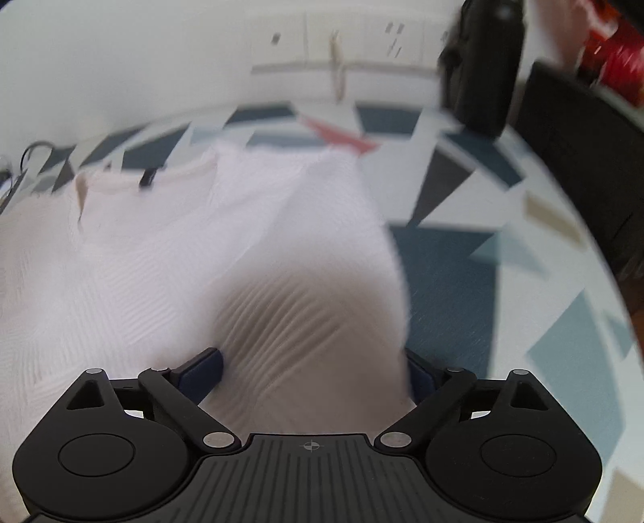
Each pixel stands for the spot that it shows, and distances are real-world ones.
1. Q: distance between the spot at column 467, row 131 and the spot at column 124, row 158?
50.1 centimetres
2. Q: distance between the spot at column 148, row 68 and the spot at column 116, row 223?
31.7 centimetres
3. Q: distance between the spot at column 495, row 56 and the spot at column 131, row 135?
56.7 centimetres
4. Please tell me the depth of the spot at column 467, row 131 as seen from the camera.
35.8 centimetres
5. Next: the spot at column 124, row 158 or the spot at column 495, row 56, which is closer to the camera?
the spot at column 495, row 56
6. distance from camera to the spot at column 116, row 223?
25.7 centimetres
